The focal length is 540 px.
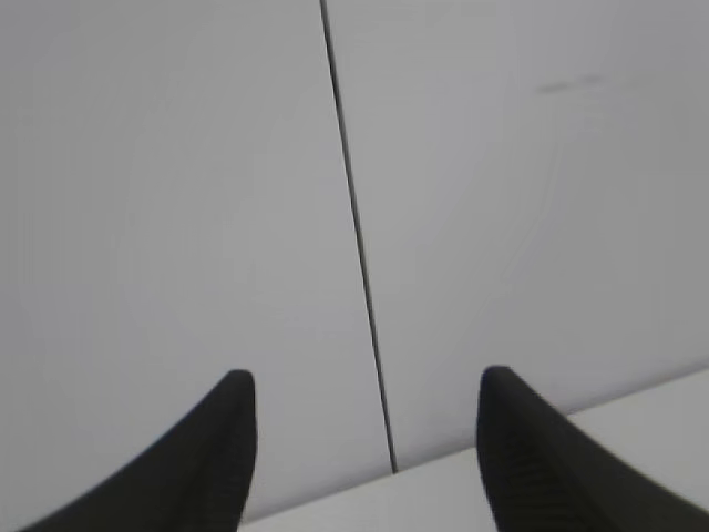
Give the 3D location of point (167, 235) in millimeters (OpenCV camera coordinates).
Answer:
(-101, -7, 296)

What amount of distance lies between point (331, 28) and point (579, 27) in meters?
0.155

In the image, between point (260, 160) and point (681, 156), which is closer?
point (260, 160)

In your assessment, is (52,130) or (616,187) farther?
(616,187)

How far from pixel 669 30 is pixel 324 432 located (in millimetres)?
342

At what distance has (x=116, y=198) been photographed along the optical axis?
0.285 metres

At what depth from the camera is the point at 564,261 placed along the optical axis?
1.239 ft

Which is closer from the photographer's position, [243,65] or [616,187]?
[243,65]

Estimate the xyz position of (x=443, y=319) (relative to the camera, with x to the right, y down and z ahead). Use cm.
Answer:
(5.9, 4.8, 36.2)

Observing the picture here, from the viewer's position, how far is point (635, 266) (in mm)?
398

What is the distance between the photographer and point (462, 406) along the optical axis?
387 millimetres

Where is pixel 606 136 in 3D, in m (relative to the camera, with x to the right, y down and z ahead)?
(0.165, -0.073, 0.360)

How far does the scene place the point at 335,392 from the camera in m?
0.352

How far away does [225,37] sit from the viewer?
282mm

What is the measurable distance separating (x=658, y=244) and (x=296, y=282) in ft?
0.875

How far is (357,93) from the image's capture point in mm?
307

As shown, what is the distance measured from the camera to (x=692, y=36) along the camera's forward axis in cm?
35.8

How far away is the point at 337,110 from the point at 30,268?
0.592 ft

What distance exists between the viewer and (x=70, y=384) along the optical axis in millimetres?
301

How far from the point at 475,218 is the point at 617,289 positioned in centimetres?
13.4

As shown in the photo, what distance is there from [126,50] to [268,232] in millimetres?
116
